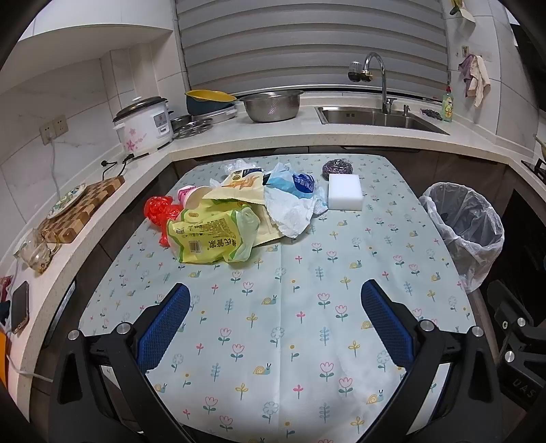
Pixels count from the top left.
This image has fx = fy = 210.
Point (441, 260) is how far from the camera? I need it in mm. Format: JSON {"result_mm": 264}
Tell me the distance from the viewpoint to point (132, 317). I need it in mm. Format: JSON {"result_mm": 262}
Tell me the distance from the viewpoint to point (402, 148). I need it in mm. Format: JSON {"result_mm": 588}
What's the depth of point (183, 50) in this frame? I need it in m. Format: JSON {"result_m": 0.875}
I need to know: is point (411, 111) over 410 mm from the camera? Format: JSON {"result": true}
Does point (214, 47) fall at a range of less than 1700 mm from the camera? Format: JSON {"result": true}
